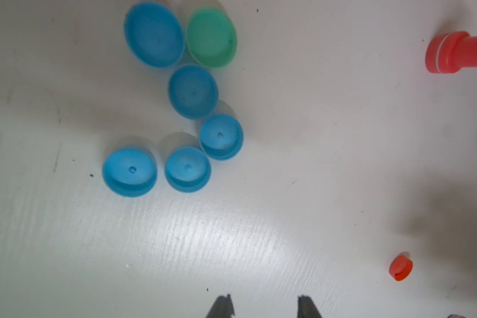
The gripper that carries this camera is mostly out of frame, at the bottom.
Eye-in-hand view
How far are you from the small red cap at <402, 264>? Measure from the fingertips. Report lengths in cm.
About 21.7 cm
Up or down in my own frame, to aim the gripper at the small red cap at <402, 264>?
Down
